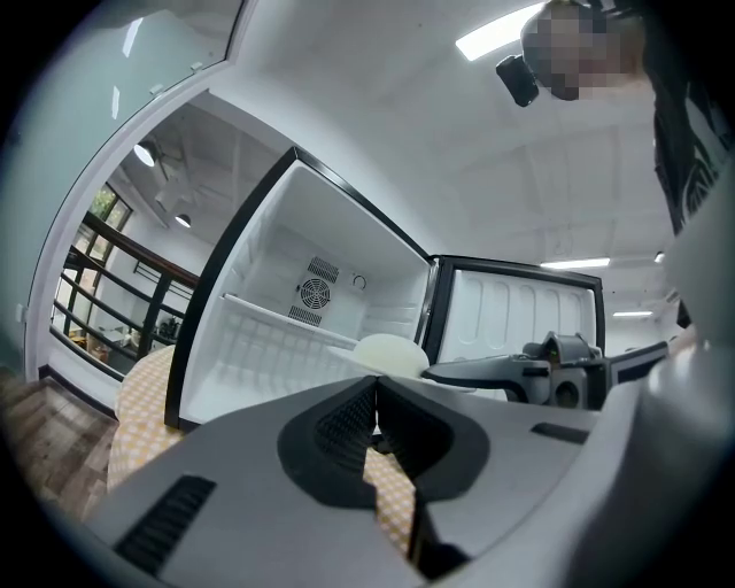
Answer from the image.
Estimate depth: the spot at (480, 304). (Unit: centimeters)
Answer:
about 33.4 cm
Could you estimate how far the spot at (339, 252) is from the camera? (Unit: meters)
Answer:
about 0.480 m
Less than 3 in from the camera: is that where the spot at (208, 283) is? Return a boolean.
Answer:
false
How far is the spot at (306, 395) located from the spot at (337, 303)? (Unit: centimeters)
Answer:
about 42.0 cm
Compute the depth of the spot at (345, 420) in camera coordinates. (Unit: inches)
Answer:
about 2.9 in
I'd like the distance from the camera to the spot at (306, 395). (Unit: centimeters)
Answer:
about 7.9 cm
